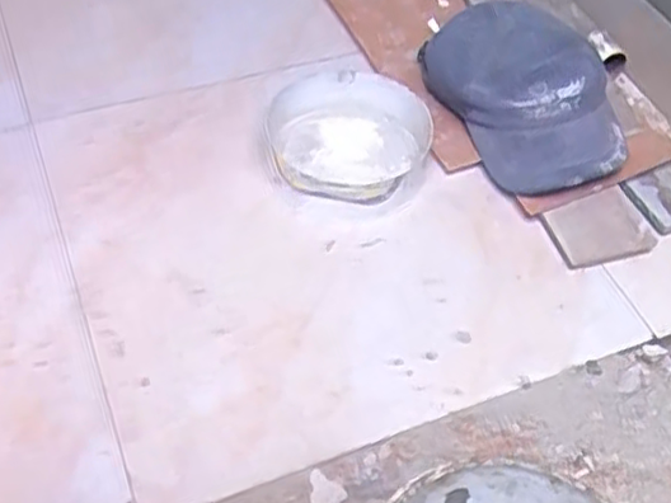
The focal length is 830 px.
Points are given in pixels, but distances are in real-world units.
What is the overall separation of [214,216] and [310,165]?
119 mm

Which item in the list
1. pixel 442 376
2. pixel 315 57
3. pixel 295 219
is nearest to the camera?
pixel 442 376

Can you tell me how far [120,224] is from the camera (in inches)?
32.44

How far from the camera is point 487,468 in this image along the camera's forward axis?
0.52 meters

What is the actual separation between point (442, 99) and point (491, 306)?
0.24 meters

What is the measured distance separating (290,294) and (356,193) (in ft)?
0.40

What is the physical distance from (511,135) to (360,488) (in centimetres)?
39.3

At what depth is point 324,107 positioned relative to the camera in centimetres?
89.1

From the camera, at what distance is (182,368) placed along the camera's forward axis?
732 millimetres

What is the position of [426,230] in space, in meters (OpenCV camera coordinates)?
(0.091, -0.021, 0.832)

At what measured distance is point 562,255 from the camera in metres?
0.82

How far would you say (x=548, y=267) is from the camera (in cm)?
81.1

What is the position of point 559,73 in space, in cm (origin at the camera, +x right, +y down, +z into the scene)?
(23.1, -18.4, 85.1)

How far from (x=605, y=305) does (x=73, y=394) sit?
0.49 metres

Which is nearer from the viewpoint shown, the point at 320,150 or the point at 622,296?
the point at 622,296

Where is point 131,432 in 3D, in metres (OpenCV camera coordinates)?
(-0.167, 0.148, 0.688)

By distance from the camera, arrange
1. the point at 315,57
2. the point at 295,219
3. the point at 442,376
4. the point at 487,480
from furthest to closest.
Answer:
the point at 315,57 → the point at 295,219 → the point at 442,376 → the point at 487,480

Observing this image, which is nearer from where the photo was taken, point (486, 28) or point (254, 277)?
point (254, 277)

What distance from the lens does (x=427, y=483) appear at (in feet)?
1.65

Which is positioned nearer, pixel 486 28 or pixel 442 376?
pixel 442 376

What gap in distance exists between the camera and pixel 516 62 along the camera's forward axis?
85.9 cm

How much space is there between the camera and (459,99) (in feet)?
2.86

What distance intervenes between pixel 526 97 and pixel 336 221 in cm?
23.8
